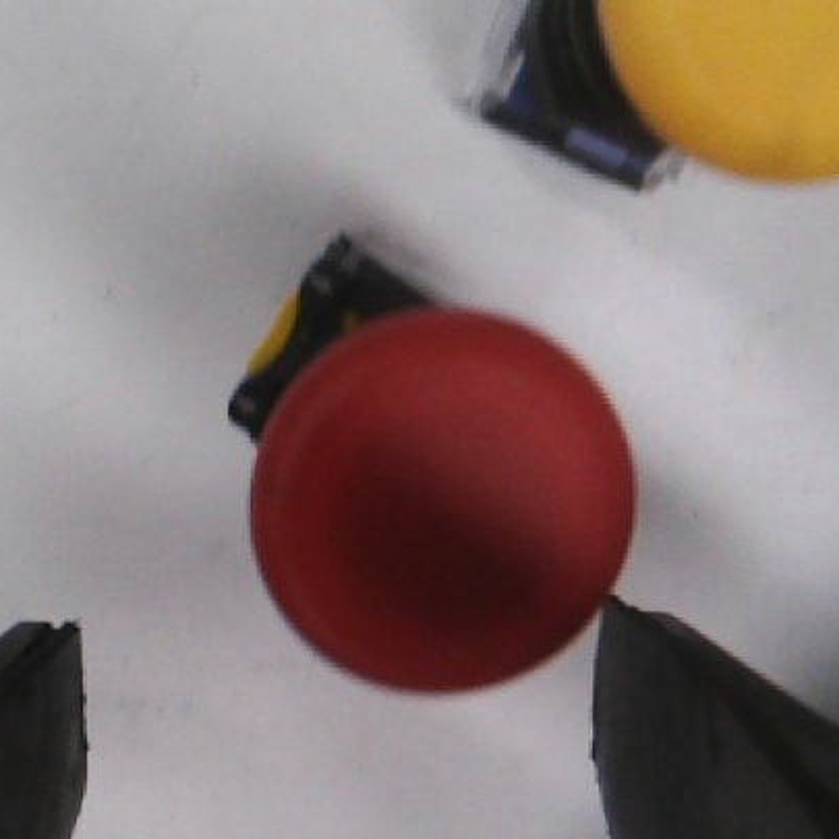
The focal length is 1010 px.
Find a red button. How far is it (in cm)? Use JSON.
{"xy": [444, 477], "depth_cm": 9.8}
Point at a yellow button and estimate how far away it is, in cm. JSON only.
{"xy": [765, 88], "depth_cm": 9.1}
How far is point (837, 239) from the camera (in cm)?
17.0
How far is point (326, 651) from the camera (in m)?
0.103
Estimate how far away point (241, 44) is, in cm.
15.7
